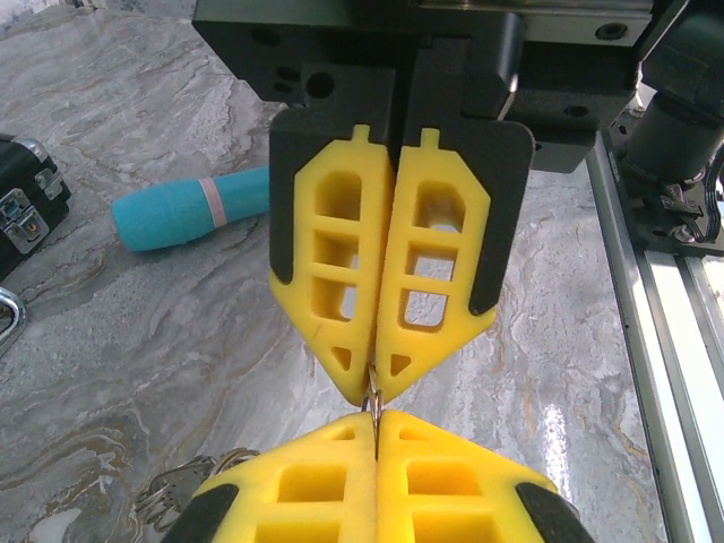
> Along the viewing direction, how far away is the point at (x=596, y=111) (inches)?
4 inches
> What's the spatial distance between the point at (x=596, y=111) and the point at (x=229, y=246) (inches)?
11 inches
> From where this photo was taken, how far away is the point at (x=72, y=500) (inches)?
9 inches
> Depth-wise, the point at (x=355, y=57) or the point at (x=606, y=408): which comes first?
The point at (x=355, y=57)
